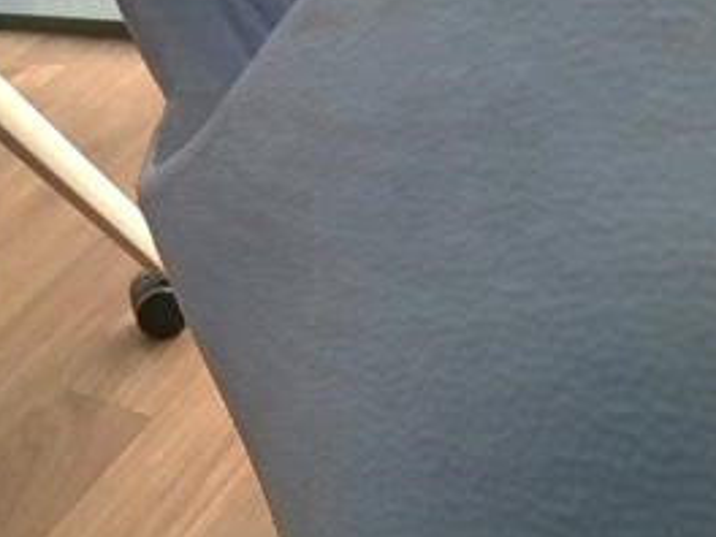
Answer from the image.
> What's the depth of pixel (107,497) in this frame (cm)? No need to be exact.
88
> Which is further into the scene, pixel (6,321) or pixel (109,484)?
pixel (6,321)
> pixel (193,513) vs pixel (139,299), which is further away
pixel (139,299)
